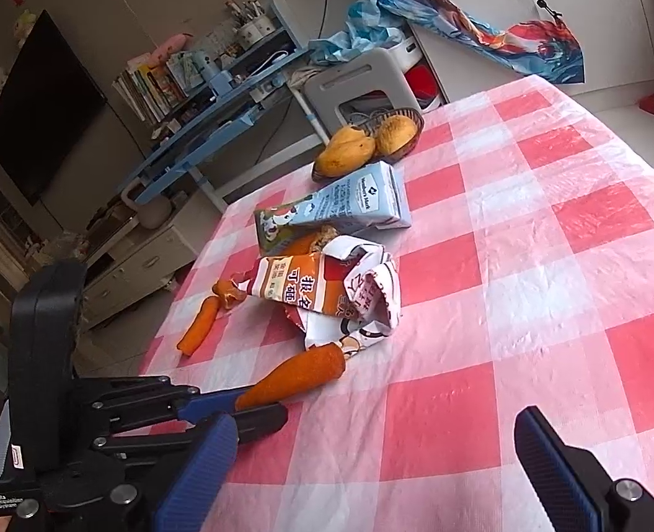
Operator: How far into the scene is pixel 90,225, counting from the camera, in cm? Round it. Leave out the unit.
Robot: 193
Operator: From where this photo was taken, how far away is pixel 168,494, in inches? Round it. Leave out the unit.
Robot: 3
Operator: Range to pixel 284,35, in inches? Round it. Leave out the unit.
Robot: 47
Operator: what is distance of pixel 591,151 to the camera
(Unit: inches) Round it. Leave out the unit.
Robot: 9
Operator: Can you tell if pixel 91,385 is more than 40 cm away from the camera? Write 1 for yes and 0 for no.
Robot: 0
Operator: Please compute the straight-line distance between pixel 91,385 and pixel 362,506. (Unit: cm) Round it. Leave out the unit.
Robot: 17
